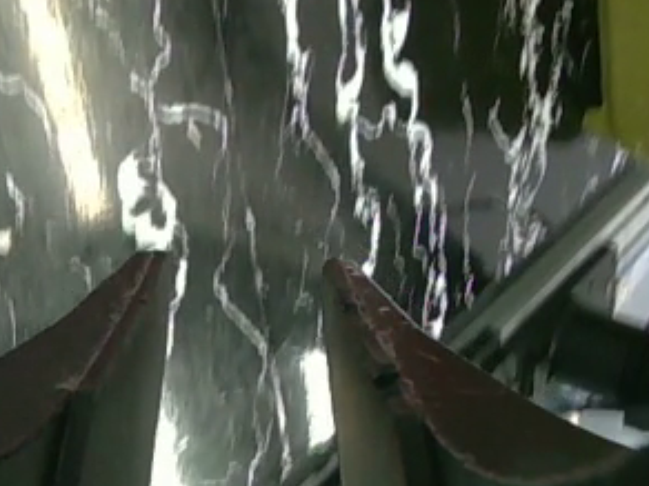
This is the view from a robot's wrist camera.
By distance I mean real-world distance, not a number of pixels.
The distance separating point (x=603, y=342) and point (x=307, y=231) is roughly 0.298 meters.
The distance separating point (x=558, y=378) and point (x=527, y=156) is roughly 0.171 meters.
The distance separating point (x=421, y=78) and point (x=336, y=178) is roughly 0.080 meters.
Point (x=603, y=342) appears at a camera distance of 0.628 meters.
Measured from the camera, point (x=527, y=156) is 0.582 meters away.
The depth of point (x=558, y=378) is 0.648 meters.
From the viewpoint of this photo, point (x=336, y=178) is 0.427 meters away.
